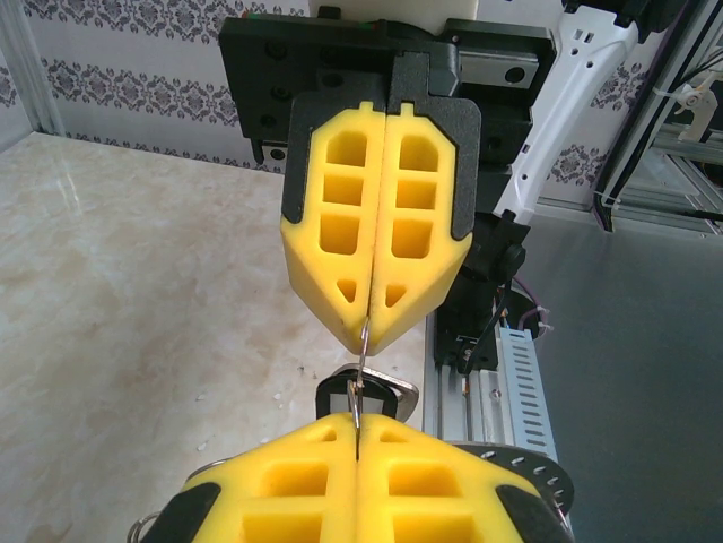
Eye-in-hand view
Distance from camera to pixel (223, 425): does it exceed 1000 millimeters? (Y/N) N
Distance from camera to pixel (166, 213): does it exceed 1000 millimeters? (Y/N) N
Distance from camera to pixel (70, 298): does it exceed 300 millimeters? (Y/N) Y
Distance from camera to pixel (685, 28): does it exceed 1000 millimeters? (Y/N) N
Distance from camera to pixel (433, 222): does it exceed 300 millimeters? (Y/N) N
